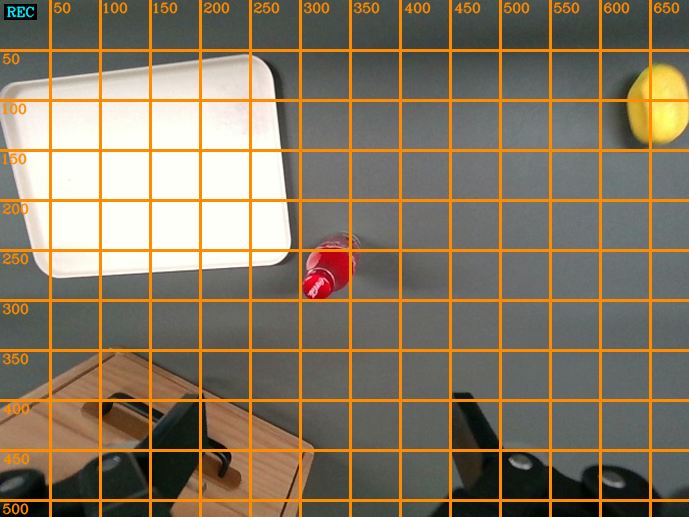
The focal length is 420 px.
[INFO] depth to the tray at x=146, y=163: 547mm
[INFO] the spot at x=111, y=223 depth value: 567mm
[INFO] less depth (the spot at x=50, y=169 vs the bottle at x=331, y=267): the bottle at x=331, y=267
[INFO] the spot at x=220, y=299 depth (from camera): 577mm
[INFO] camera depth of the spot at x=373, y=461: 609mm
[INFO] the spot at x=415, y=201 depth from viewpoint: 530mm
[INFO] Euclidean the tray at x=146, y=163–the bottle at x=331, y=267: 314mm
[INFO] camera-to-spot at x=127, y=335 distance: 600mm
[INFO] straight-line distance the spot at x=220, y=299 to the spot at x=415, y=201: 298mm
